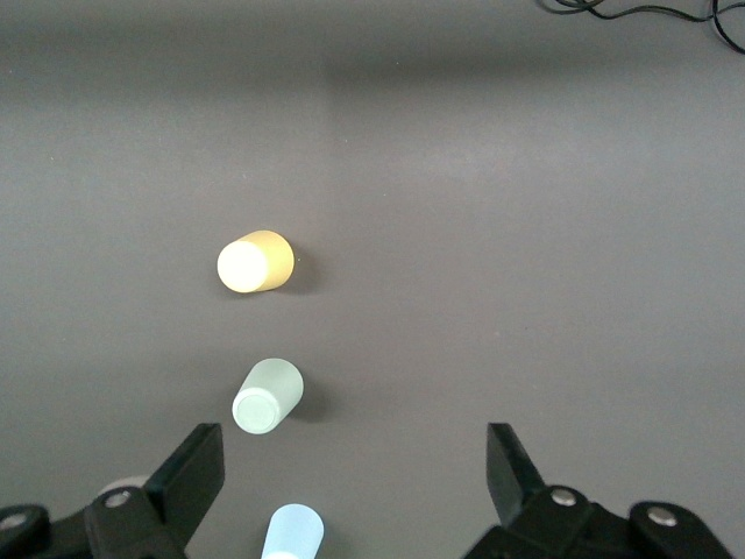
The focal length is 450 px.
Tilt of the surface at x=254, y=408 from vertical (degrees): 89 deg
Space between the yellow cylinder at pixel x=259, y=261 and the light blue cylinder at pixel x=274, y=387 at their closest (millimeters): 101 mm
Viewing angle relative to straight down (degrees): 8 deg
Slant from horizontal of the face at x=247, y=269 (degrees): 9 deg
